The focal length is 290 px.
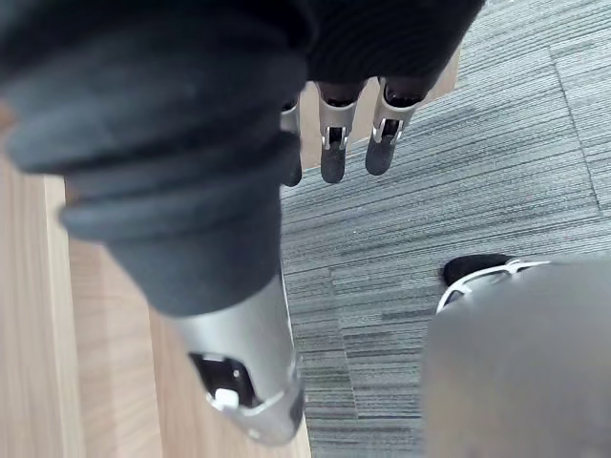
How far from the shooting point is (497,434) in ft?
0.41

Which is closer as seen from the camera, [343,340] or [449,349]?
[449,349]

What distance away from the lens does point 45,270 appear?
25.1 centimetres

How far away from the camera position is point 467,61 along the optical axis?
548 mm

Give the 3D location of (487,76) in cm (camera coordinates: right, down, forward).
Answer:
(35.2, -30.2, 53.3)

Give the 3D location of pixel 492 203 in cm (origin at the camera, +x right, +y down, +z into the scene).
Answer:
(35.1, -6.5, 52.1)

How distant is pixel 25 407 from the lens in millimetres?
251

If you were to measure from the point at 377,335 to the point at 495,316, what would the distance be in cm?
43.4

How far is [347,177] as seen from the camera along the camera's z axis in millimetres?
625

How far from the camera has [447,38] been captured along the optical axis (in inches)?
2.50

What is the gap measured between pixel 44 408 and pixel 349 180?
0.57 metres

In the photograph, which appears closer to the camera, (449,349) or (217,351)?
(217,351)

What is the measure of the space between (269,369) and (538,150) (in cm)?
63.6

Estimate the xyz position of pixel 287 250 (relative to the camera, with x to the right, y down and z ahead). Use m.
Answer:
(-0.021, 0.024, 0.672)

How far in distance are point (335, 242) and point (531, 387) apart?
50.7 cm

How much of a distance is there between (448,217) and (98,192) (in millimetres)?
596

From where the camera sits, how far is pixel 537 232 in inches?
19.45

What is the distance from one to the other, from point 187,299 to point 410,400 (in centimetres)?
63.6

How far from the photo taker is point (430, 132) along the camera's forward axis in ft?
1.86

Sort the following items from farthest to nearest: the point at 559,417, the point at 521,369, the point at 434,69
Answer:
the point at 521,369, the point at 559,417, the point at 434,69

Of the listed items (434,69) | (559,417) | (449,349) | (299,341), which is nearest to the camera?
(434,69)

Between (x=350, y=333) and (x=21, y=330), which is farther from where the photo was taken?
(x=350, y=333)

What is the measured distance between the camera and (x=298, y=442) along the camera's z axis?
0.60 meters
